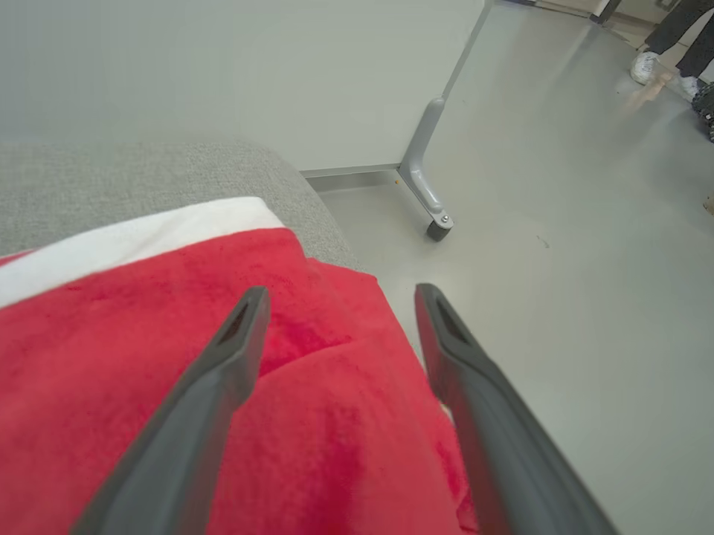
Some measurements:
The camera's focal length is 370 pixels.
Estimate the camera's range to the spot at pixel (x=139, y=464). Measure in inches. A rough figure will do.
Around 2 in
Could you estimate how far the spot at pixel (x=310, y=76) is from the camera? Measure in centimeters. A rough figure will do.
Around 60 cm
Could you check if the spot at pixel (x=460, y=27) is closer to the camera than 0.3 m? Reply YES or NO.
NO
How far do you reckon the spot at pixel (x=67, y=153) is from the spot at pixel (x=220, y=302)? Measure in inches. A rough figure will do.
Around 7 in
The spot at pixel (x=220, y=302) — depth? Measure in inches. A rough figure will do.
Around 7 in
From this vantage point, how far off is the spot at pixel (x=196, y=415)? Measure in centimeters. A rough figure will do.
Around 7 cm
